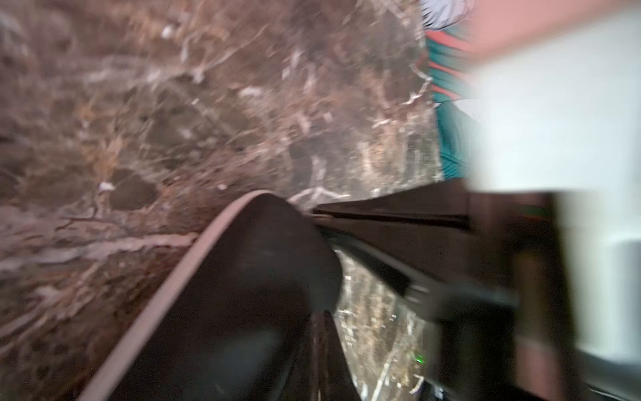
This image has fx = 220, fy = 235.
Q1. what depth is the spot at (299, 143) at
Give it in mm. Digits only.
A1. 169

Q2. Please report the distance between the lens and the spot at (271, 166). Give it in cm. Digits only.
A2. 14.8

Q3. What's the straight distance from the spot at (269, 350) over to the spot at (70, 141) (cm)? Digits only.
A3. 10.5

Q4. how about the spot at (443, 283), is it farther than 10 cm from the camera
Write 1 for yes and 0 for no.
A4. 0

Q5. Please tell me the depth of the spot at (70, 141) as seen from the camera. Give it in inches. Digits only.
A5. 3.2

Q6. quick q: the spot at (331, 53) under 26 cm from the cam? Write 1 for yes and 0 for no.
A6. 1

